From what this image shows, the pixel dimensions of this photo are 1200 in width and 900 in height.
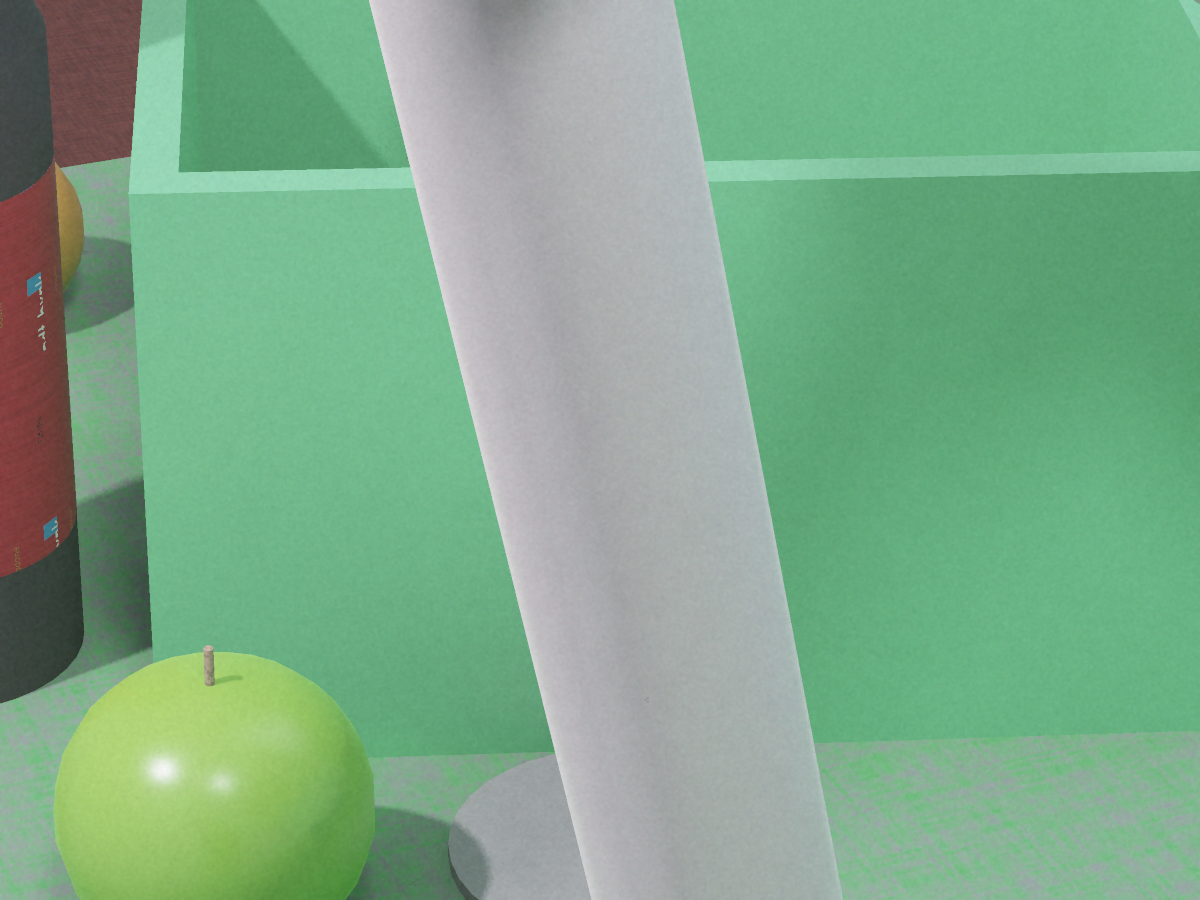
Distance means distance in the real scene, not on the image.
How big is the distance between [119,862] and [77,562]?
17.1 centimetres

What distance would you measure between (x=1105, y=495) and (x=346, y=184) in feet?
0.722

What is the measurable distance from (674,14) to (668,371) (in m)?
0.055

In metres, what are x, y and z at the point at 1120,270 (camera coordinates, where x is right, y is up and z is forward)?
(0.133, 0.046, 0.973)

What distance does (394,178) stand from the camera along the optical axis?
0.951 m

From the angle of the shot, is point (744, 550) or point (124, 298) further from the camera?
point (124, 298)

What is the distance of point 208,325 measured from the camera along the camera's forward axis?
96.1 centimetres

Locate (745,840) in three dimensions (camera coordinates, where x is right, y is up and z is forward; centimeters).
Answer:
(2.4, -6.5, 63.5)

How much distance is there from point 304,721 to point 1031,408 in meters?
0.211

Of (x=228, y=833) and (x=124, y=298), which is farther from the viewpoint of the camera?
(x=124, y=298)

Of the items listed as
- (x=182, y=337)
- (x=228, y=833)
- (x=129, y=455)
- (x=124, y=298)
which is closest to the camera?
(x=228, y=833)

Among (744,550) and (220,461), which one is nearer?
(744,550)

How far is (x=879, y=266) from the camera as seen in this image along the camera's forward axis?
3.173 feet

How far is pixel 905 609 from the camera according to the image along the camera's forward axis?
3.341 ft

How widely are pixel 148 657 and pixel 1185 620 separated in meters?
0.289

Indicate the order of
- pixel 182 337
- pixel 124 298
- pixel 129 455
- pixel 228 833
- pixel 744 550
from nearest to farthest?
pixel 744 550 → pixel 228 833 → pixel 182 337 → pixel 129 455 → pixel 124 298

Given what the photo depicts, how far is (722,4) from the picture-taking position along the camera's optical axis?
1132 millimetres

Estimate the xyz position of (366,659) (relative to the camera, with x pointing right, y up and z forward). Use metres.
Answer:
(-0.062, -0.056, 1.013)

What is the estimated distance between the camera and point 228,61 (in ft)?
3.703

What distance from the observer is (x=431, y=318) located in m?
0.965

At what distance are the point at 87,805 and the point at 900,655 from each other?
23.5cm

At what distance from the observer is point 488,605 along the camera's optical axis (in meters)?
1.008

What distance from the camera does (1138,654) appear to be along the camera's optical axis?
3.384 ft
